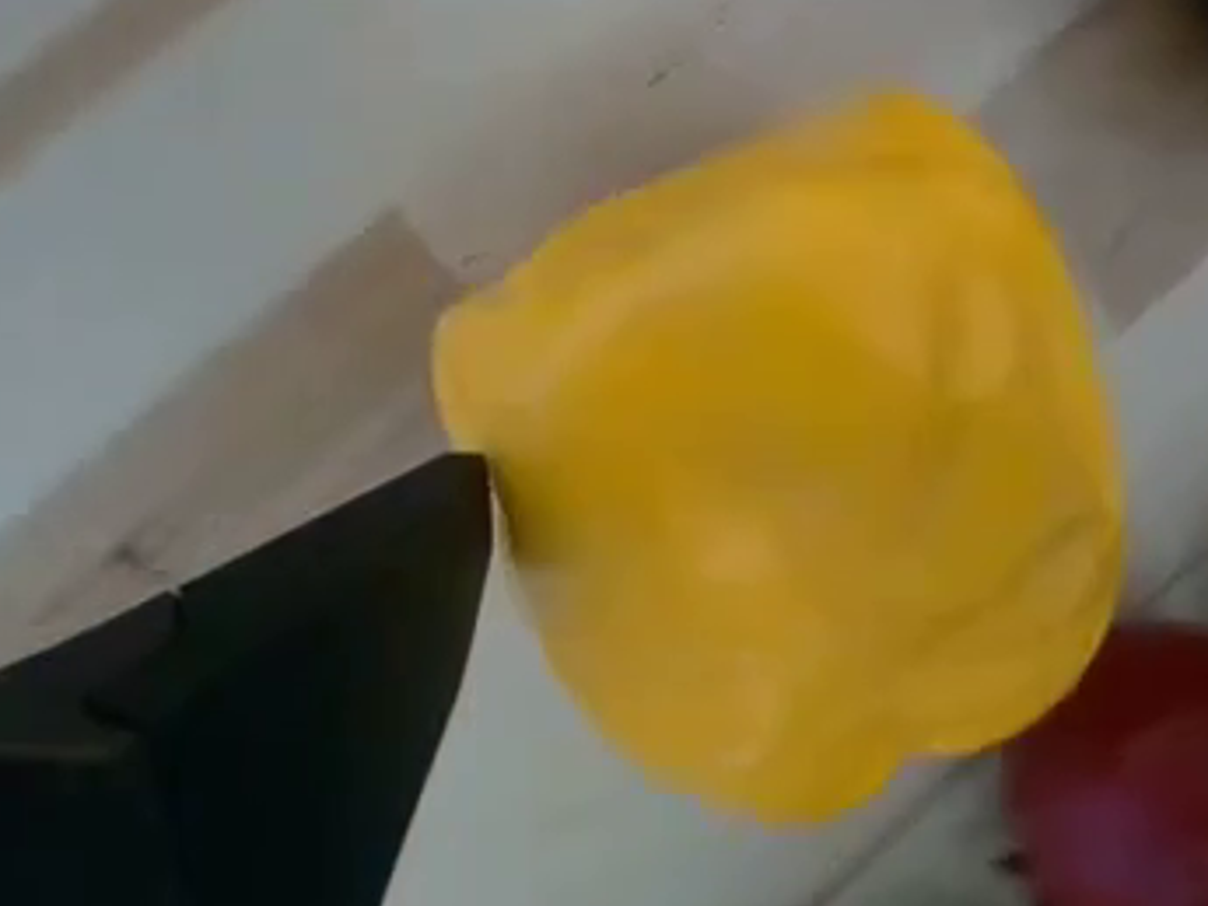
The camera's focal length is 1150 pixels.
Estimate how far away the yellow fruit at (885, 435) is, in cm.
11.8
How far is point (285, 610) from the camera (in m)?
0.073
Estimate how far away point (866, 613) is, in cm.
11.0
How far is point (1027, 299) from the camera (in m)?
0.113
